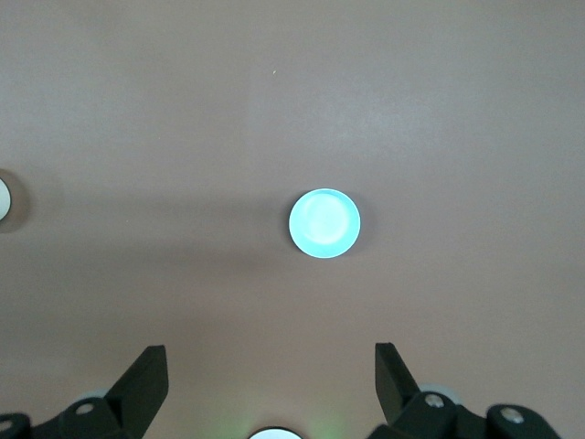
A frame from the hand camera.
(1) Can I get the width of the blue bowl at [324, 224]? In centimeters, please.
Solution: 12.5 cm or so.
